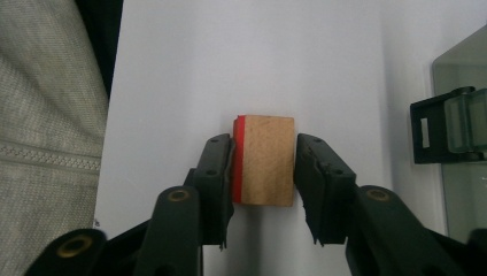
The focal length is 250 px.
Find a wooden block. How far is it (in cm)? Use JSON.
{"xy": [262, 182], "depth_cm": 9.6}
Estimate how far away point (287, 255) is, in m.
0.109
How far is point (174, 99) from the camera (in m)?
0.119
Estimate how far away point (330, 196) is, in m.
0.069
